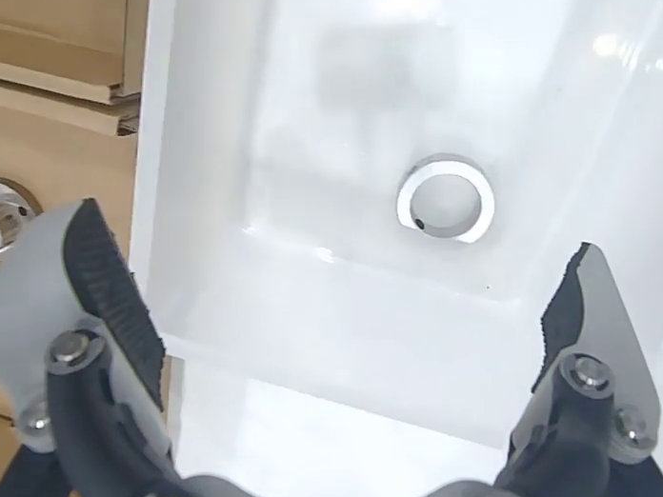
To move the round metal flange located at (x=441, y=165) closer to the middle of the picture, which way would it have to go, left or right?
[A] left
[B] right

A

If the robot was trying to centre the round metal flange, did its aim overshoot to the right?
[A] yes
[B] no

B

